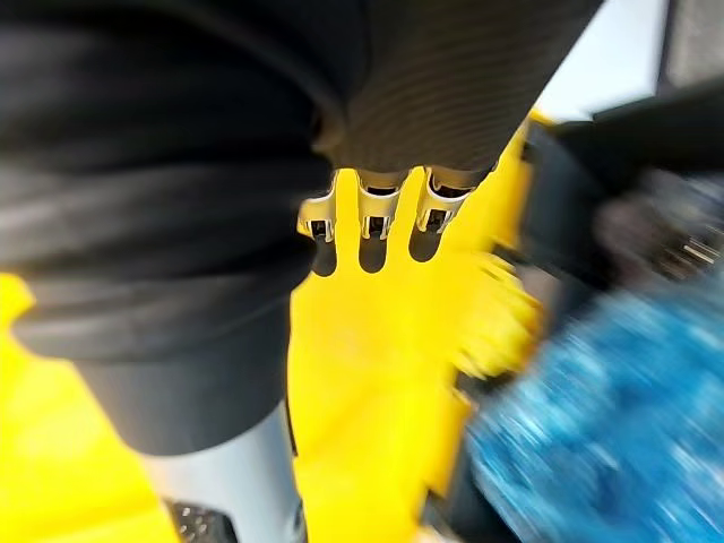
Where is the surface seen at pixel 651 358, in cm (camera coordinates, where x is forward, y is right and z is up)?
(25.5, 22.3, -5.5)

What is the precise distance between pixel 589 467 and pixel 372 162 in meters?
0.30

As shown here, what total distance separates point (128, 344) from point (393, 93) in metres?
0.06

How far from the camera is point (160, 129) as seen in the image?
42mm

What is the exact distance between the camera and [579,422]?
0.26 m

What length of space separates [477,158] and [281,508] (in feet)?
0.32

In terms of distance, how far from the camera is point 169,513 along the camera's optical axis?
0.223ft

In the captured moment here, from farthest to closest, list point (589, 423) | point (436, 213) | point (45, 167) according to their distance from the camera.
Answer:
point (589, 423) > point (436, 213) > point (45, 167)

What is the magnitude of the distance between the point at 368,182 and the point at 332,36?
0.07m

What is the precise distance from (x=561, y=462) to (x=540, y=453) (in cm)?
1.6

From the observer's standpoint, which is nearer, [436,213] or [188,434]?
[188,434]

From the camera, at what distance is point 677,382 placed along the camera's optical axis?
0.813ft

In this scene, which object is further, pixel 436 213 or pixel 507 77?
pixel 436 213

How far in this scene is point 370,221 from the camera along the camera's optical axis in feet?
0.48

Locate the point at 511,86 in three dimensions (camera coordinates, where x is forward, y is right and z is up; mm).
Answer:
(67, 31, 39)

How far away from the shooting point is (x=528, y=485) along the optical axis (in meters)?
0.27

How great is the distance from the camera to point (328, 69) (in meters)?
0.05

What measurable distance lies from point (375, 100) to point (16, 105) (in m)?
0.05

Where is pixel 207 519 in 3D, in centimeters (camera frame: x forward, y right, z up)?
(6.7, -2.8, -4.6)

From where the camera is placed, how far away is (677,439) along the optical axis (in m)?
0.25

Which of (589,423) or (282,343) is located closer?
(282,343)

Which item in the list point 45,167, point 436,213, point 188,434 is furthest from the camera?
point 436,213

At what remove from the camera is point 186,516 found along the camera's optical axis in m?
0.07
